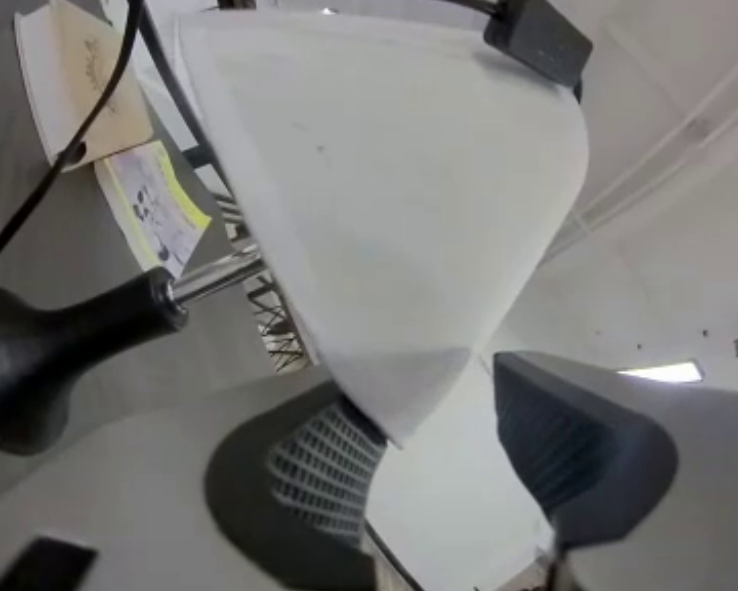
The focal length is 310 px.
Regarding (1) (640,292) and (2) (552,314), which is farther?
(2) (552,314)

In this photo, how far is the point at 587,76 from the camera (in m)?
1.809

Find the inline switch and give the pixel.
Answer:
[544,33]

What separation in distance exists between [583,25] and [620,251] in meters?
2.169

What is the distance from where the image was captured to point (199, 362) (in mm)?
459

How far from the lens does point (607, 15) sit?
51.62 inches

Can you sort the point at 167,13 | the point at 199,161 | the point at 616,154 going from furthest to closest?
the point at 167,13 → the point at 616,154 → the point at 199,161

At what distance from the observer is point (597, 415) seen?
0.215ft

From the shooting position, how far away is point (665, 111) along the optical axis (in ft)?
4.541

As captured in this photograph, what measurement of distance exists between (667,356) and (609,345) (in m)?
0.734

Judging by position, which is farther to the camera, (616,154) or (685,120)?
(616,154)

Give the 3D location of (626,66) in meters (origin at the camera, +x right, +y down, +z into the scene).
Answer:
(2.021, -1.692, 1.457)

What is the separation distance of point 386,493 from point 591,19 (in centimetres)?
469.2

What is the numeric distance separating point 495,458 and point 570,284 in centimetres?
211.4

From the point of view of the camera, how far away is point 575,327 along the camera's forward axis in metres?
3.505

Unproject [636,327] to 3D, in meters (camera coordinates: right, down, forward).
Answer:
(2.745, 0.509, 2.620)

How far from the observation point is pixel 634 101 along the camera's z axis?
156.4 centimetres

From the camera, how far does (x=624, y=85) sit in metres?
1.563
